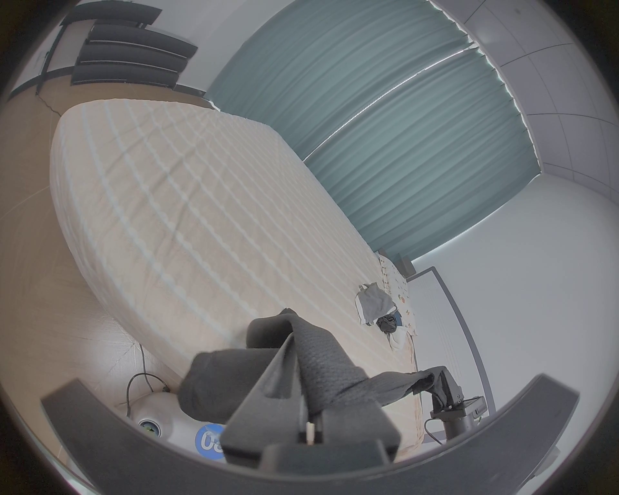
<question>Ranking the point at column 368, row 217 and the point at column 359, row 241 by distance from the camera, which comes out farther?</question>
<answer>The point at column 368, row 217</answer>
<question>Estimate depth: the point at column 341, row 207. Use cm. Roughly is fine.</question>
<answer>Approximately 181 centimetres</answer>
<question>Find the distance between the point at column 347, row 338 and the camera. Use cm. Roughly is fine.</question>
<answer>Approximately 54 centimetres</answer>
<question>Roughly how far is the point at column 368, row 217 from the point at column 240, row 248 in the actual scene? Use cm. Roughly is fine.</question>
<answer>Approximately 166 centimetres</answer>
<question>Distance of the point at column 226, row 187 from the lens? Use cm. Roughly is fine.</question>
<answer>Approximately 46 centimetres</answer>
